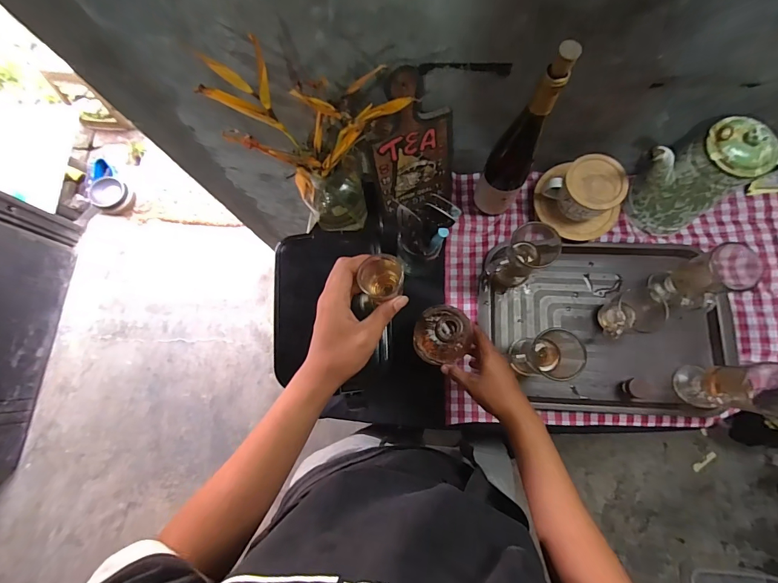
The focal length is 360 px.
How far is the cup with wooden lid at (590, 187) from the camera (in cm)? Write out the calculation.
Opposite edges: (560, 213), (622, 166)
Actual size ≈ 13.6 cm
Size in pixels = √((622 - 560)² + (213 - 166)²) = 78 px
Distance = focal length × actual size / size in pixels = 360 × 13.6 / 78 = 62.8 cm
